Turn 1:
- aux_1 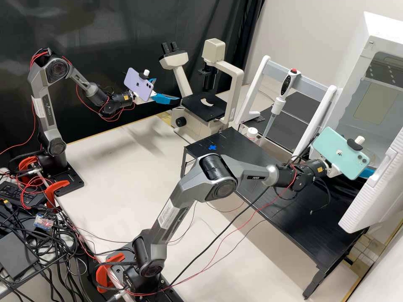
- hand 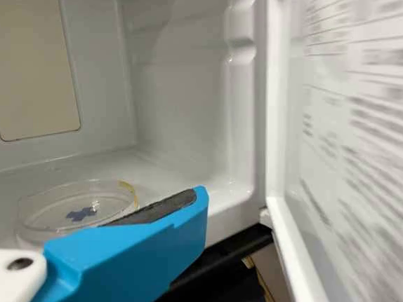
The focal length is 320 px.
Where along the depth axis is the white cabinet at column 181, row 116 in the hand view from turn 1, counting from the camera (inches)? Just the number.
15.1

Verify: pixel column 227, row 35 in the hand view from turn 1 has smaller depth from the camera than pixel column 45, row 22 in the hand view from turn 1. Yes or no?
yes

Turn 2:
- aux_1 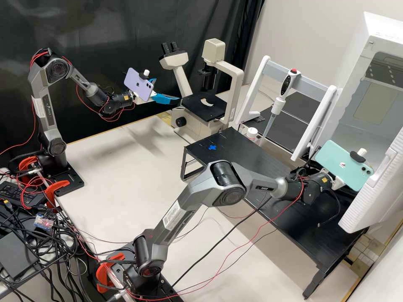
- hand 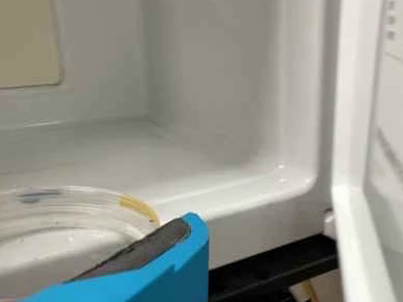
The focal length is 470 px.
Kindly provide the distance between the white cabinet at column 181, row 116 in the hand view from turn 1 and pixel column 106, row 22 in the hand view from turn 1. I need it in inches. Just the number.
7.2

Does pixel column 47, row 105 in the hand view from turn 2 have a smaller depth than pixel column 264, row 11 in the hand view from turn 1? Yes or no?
no

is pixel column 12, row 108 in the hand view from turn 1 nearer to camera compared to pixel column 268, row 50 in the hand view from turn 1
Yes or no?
no

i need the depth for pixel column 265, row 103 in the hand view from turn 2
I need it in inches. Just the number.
12.3

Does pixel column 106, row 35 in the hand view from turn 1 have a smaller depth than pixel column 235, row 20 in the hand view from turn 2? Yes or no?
no

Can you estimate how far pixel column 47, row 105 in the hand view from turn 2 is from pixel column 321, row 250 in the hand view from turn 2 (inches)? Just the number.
11.8

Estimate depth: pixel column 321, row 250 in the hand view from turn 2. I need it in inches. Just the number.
11.3

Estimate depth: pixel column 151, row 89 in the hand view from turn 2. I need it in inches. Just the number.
18.7

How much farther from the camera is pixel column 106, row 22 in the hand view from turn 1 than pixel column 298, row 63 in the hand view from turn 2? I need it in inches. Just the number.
6.4

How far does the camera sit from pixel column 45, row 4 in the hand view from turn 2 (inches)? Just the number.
17.2

